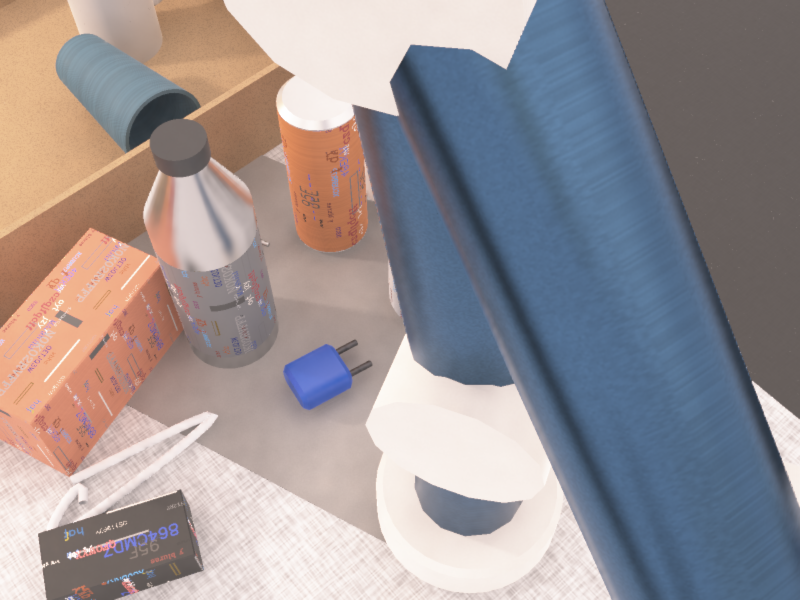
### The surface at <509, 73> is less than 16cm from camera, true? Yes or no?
no

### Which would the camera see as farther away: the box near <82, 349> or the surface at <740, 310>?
surface at <740, 310>

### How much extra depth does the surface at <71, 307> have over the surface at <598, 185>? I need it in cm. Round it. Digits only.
34

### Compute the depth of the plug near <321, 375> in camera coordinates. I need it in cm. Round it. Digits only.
61

